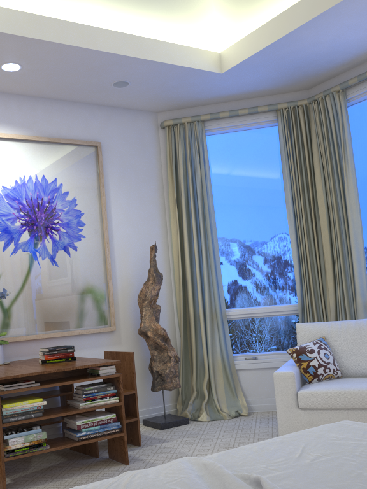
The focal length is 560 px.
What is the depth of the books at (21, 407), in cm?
306.2
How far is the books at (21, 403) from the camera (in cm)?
305.0
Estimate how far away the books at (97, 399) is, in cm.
328.8
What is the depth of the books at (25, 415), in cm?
303.6
